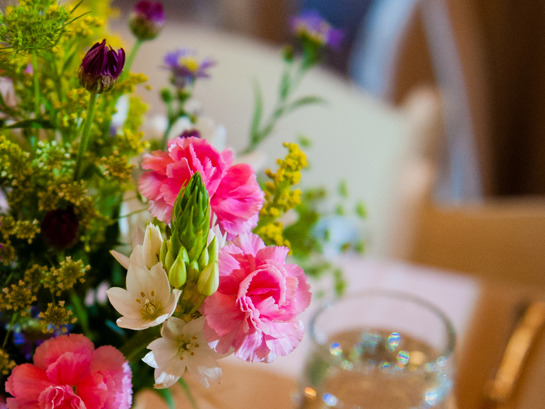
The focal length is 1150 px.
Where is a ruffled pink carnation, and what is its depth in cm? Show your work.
Pixel: (257, 301)
Endpoints: (254, 235), (260, 361)
Size in pixels = √((260 − 254)² + (361 − 235)²) = 126 px
Physical size ≈ 4.5 cm
Distance = focal length × physical size ÷ size in pixels = 1150 × 4.5 ÷ 126 = 41.1 cm
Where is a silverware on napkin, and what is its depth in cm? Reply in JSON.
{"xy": [498, 398], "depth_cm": 64.8}
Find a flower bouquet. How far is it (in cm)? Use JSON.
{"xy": [40, 277], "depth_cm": 43.5}
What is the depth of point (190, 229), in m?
0.399
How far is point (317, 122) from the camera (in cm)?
86.3
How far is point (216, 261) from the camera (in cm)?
40.4
